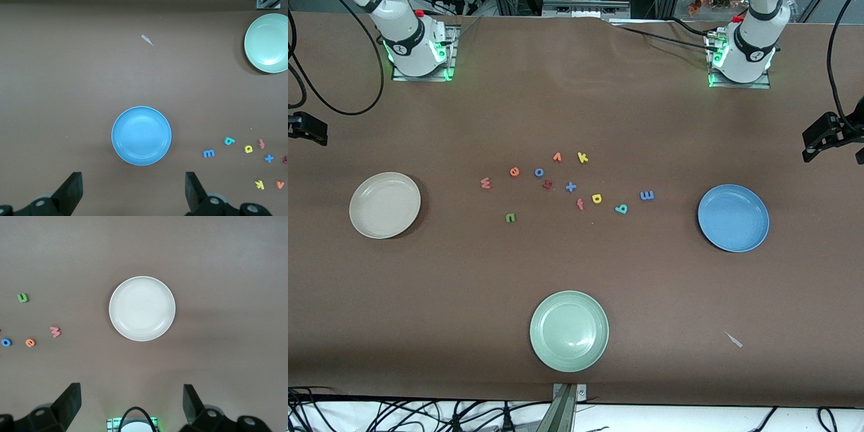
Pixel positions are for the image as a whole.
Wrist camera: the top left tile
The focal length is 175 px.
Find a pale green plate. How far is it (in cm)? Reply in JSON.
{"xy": [269, 43], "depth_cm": 60.0}
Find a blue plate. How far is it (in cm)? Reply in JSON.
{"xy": [141, 135], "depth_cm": 59.6}
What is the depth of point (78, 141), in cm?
59.5
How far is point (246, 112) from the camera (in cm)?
60.8
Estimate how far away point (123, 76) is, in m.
0.592
